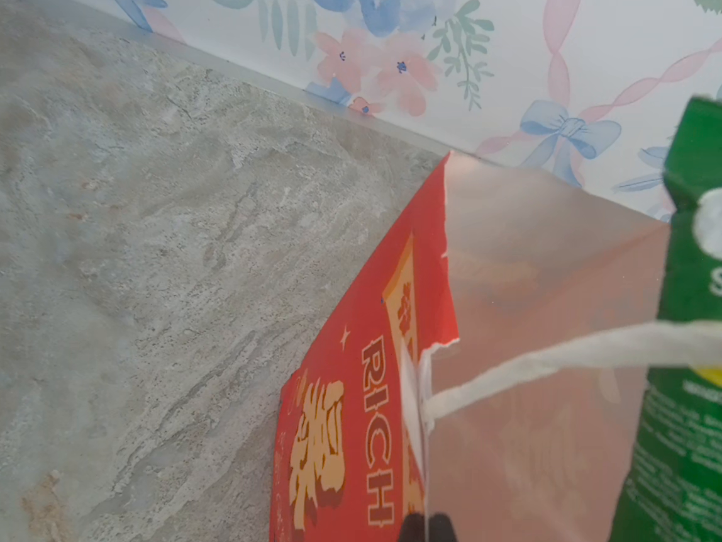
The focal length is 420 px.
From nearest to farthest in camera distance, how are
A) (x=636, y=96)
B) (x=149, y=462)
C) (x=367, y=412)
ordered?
(x=367, y=412)
(x=149, y=462)
(x=636, y=96)

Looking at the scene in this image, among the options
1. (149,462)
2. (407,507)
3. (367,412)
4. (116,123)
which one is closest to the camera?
(407,507)

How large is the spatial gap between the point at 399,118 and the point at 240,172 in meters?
0.224

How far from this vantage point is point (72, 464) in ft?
0.974

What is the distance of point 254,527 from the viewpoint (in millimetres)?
303

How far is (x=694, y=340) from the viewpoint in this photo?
0.072 m

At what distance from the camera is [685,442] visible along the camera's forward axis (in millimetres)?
72

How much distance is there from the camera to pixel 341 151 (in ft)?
1.610

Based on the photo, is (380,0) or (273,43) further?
(273,43)

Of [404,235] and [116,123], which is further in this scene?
[116,123]

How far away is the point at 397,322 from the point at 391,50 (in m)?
0.442

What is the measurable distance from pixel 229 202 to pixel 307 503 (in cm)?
29.4

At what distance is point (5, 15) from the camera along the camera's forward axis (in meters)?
0.441

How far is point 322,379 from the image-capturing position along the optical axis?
18.7 centimetres

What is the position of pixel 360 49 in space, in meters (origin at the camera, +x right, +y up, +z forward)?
(0.004, 0.231, 0.493)

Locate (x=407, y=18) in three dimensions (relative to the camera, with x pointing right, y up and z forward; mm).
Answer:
(54, 249, 460)

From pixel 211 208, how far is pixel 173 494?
0.221 m

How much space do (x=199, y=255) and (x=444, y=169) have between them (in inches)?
11.86

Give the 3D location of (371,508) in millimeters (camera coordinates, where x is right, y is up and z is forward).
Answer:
(4, -62, 115)

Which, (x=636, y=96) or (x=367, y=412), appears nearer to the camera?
(x=367, y=412)

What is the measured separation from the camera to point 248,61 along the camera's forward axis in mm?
511

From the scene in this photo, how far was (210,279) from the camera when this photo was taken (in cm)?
37.9

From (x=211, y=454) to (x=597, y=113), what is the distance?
1.839 ft
